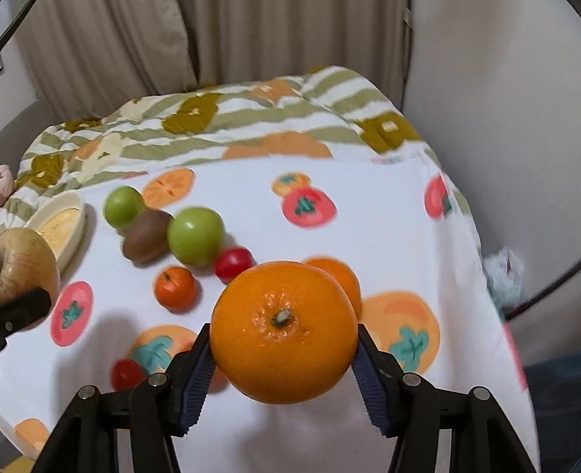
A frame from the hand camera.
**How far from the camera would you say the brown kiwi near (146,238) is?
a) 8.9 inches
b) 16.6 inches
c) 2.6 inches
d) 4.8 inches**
a

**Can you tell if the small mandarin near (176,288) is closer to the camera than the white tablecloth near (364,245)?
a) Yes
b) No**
a

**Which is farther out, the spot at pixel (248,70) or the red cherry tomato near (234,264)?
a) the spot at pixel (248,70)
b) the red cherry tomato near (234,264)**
a

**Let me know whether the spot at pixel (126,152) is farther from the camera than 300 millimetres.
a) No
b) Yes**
b

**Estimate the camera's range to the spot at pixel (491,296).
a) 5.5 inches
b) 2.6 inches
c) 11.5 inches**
a

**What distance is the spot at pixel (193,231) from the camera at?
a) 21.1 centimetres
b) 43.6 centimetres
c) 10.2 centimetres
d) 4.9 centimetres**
a

